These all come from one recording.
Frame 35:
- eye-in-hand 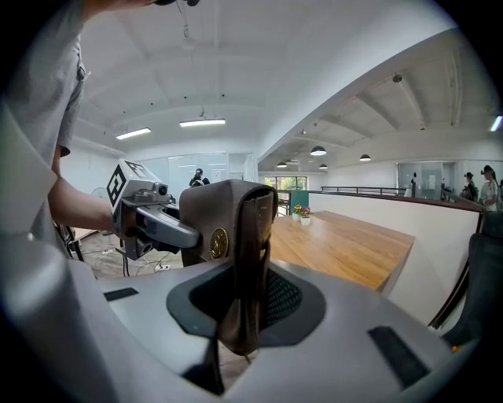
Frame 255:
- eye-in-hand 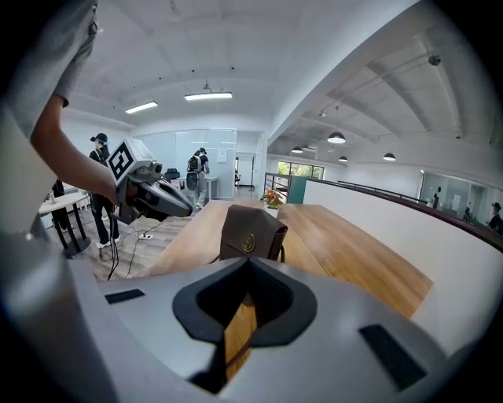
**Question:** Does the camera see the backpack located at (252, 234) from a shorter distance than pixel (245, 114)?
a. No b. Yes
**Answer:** b

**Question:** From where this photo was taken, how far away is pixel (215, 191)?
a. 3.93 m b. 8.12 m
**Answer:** a

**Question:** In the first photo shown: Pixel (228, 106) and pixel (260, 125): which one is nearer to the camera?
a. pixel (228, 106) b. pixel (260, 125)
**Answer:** a

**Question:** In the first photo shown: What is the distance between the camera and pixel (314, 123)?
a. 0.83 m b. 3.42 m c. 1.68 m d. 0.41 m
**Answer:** b

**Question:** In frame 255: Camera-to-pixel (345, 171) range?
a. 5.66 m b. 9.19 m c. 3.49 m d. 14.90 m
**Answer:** a

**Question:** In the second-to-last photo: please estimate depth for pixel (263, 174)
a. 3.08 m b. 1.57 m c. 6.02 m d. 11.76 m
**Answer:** c

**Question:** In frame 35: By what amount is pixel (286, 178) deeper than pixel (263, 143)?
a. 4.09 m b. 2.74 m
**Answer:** b

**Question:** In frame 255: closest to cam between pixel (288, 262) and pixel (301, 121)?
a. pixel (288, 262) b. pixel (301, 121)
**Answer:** a

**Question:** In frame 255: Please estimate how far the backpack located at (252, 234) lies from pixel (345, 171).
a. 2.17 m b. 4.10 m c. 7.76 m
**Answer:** c

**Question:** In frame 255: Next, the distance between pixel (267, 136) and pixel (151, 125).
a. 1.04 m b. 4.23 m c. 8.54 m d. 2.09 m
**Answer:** b

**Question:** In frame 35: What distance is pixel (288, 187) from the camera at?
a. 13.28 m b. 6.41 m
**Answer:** b

